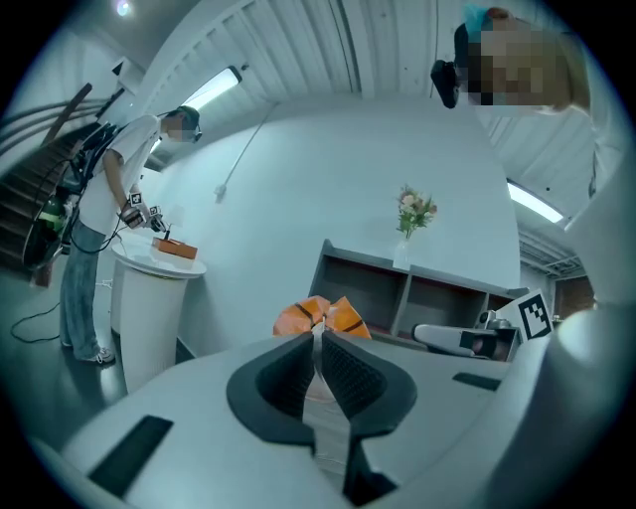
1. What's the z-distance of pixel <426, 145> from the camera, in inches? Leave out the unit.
26.6
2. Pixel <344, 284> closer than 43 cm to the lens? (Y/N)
N
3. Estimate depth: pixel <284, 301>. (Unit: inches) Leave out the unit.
27.9
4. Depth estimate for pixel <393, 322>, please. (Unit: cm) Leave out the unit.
46.3
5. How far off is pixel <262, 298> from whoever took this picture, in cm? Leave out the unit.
74.7
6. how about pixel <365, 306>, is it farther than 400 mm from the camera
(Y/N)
Y
